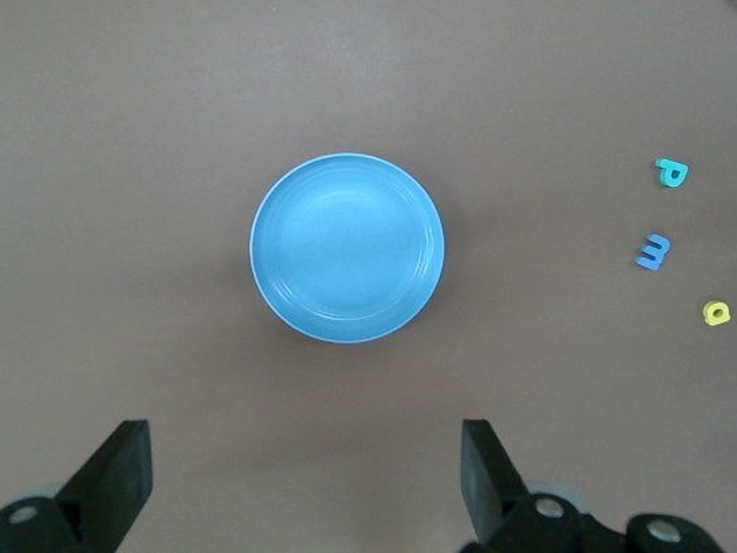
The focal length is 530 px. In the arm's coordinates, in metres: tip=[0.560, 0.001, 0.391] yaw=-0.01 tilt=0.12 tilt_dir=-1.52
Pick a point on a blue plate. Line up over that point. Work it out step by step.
Blue plate: pixel (346, 247)
Spot straight below the gripper: (327, 214)
Gap right in the image: about 0.019 m
Gap up in the image: about -0.035 m
Image right, in the arm's axes = (cos(yaw), sin(yaw)) = (cos(-0.01), sin(-0.01)) = (1.000, -0.010)
Image up, in the arm's axes = (-sin(yaw), cos(yaw)) = (0.010, 1.000)
Move = gap right * image right + gap up * image up = 0.019 * (1.000, -0.010) + (-0.035) * (0.010, 1.000) = (0.019, -0.035) m
Goal = tip + move = (0.560, 0.001) + (0.019, -0.035) = (0.579, -0.034) m
Length of the move = sqrt(0.019^2 + (-0.035)^2) = 0.040 m
Lined up before moving (within 0.02 m)? 0.040 >= 0.02, so no
